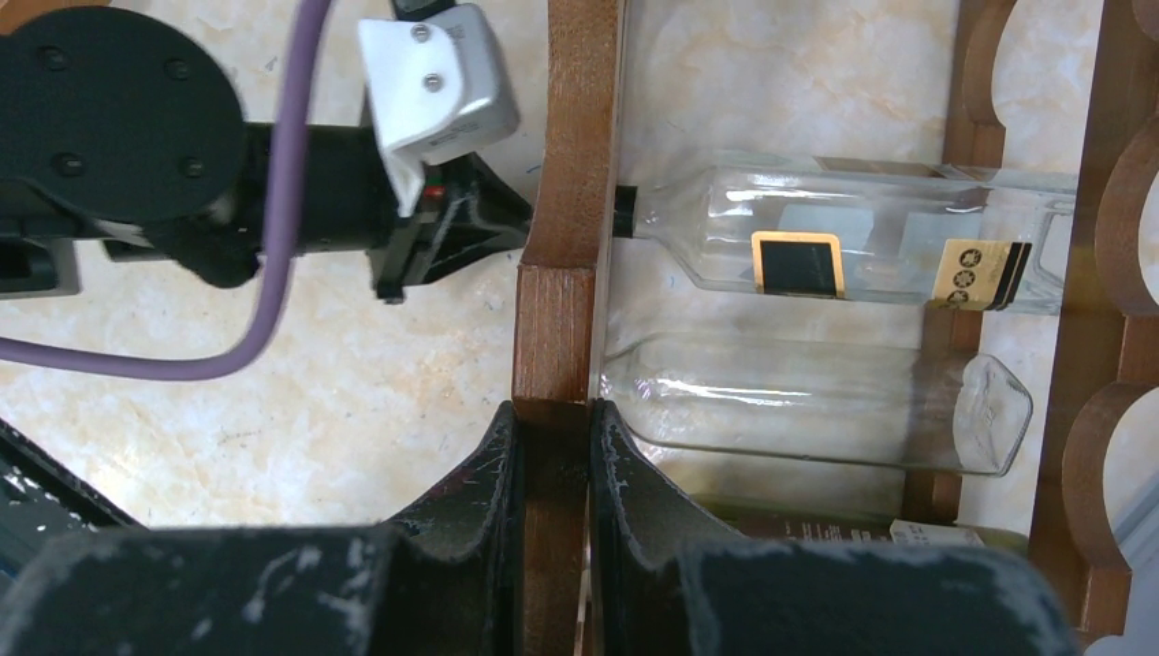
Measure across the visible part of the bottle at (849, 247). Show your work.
Physical span: about 6.7 cm
Edges: (846, 298), (856, 161)
Span in pixels = sqrt((856 - 846)^2 + (298 - 161)^2) = 137 px
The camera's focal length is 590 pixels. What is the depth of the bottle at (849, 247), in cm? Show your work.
Depth = focal length * physical span / span in pixels = 590 * 6.7 / 137 = 28.9 cm
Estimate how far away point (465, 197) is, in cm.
24.9
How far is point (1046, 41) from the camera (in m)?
0.35
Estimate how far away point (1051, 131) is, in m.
0.35
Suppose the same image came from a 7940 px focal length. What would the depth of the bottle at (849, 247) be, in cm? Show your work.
Depth = focal length * physical span / span in pixels = 7940 * 6.7 / 137 = 388.3 cm
